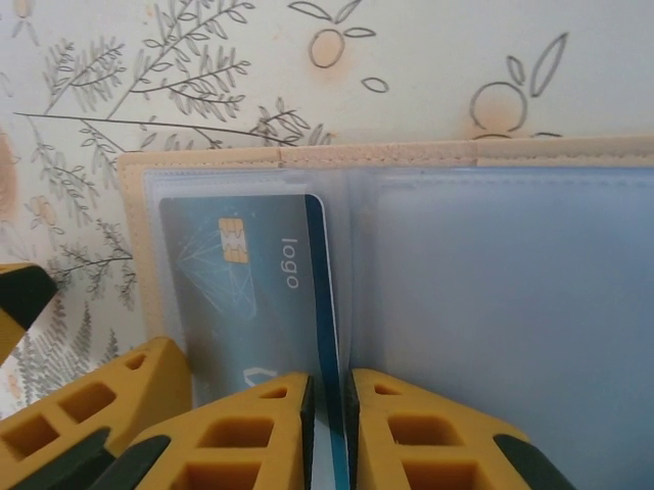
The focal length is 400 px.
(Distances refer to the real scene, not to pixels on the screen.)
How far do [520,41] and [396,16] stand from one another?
0.024 meters

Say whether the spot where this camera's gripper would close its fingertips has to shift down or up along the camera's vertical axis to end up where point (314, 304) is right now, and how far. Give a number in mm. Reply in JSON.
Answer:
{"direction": "up", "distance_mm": 20}

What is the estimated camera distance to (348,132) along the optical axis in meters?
0.090

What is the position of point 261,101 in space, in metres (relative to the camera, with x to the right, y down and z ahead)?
(-0.017, -0.035, 0.100)

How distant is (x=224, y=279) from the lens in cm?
10.7

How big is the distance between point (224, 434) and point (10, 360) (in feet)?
0.715

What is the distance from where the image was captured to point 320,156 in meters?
0.092

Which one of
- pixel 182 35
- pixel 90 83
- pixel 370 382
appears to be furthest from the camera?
pixel 90 83

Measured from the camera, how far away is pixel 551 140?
0.070m

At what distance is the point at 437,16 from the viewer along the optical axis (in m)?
0.075

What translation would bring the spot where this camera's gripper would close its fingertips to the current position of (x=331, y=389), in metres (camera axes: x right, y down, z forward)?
(0.000, 0.002, 0.006)

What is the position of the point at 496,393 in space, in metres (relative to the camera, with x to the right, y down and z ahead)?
(0.035, 0.031, 0.082)

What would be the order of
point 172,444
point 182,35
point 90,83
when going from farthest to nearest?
point 90,83 > point 182,35 > point 172,444

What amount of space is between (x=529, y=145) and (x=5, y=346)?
200mm

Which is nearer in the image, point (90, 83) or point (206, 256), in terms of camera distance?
point (206, 256)

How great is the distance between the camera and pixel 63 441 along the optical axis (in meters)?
0.080

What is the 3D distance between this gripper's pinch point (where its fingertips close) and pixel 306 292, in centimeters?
2.4

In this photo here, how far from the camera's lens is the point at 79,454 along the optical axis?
0.077 m

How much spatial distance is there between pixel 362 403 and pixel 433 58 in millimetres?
67

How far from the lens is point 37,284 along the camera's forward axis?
0.551 feet

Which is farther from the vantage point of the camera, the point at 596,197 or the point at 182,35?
the point at 182,35

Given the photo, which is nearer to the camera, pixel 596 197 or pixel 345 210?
pixel 596 197

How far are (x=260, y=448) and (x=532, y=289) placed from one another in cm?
5.5

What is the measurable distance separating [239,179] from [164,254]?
0.133 ft

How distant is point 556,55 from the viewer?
6.7 cm

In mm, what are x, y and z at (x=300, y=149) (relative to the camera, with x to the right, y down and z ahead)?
(-6, -22, 95)

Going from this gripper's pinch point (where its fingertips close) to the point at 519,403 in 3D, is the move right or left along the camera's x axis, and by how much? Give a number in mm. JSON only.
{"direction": "right", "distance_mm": 38}
